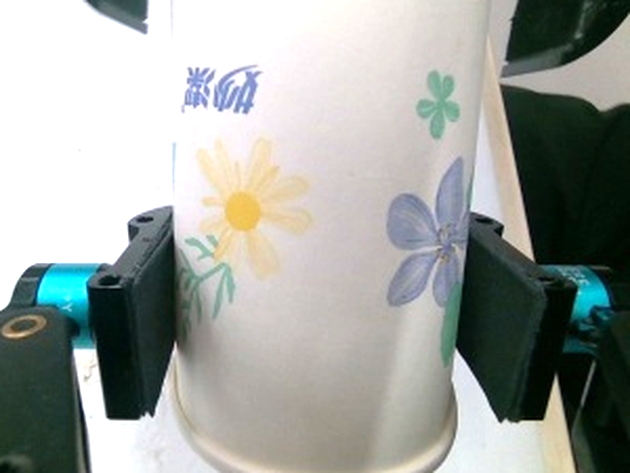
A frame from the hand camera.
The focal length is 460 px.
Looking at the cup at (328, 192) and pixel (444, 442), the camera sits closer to the cup at (328, 192).
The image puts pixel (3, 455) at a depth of 4.4 centimetres.
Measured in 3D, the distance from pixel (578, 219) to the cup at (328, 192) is 28.6 centimetres.
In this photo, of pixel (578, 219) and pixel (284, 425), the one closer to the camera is pixel (284, 425).
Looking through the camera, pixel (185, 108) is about 7.5 centimetres away.
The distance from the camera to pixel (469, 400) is 17.9 centimetres.
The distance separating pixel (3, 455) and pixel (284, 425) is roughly 4.6 centimetres.
